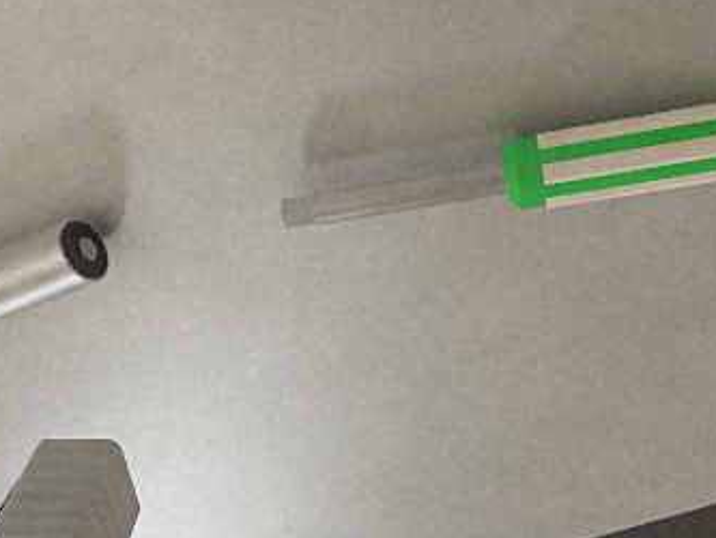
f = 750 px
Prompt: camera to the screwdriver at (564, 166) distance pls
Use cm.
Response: ~19.7cm.

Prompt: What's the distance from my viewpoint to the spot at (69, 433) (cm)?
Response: ~30.5cm.

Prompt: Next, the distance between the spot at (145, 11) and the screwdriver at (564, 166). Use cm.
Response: ~11.8cm.

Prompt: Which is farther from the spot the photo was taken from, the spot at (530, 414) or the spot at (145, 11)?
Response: The spot at (530, 414).

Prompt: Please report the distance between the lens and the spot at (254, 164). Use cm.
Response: ~22.8cm.

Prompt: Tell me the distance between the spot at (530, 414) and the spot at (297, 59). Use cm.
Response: ~15.7cm.

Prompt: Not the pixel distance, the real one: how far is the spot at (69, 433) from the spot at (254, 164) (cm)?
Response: ~14.9cm.

